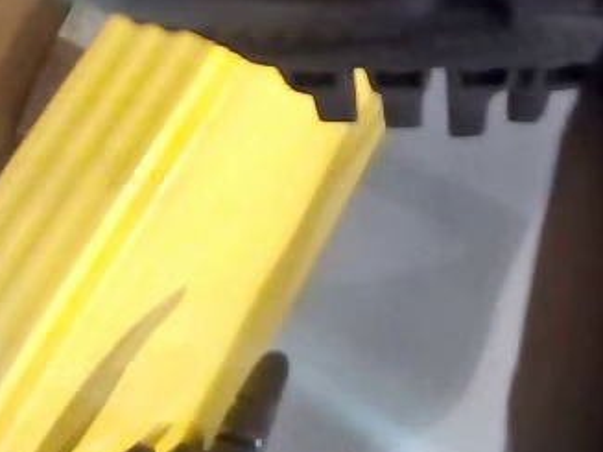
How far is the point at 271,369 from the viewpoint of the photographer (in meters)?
0.258

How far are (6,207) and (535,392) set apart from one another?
0.556 ft

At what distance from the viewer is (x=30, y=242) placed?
18.4 centimetres

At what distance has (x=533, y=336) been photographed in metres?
0.071

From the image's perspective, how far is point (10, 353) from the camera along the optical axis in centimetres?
17.7

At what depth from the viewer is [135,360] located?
8.96 inches

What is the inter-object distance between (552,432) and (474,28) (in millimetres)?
49

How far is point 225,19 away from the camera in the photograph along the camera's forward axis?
62mm

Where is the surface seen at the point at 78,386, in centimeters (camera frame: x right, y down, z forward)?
(-6.8, 5.0, 20.2)

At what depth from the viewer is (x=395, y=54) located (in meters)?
0.072

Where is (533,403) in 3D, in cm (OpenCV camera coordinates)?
(3.0, 2.3, 7.0)

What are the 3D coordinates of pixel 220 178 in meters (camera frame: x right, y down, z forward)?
(-0.028, -0.017, 0.211)

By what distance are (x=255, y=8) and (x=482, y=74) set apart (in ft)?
0.140

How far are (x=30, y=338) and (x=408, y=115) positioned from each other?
125 mm

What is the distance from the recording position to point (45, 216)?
0.184 meters

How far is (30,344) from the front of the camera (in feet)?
0.579
